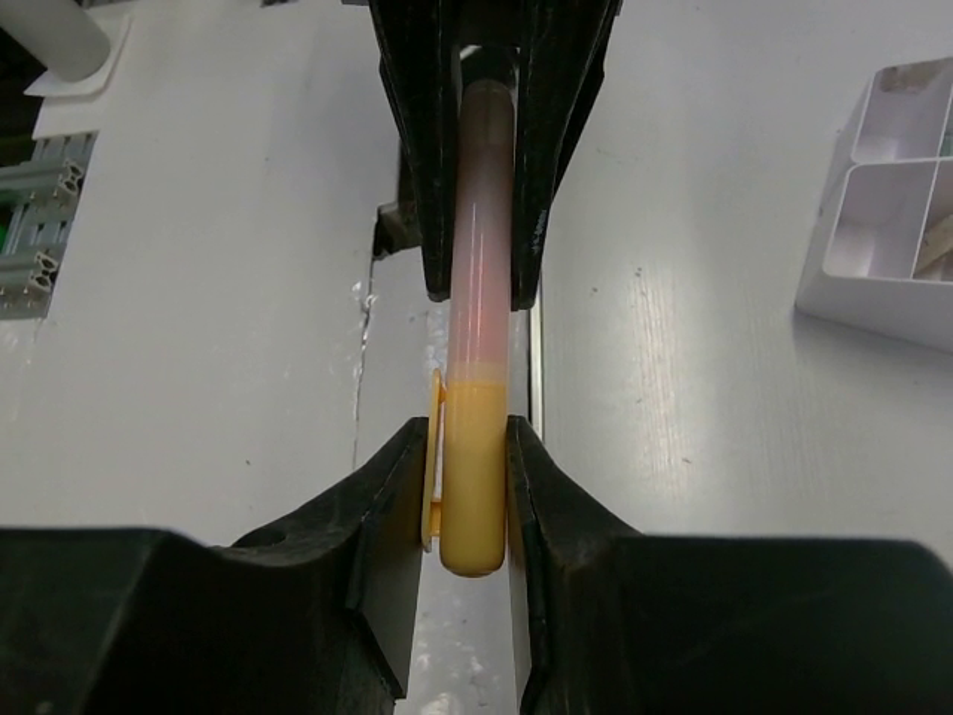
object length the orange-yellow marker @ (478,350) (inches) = 4.5
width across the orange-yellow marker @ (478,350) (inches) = 0.5
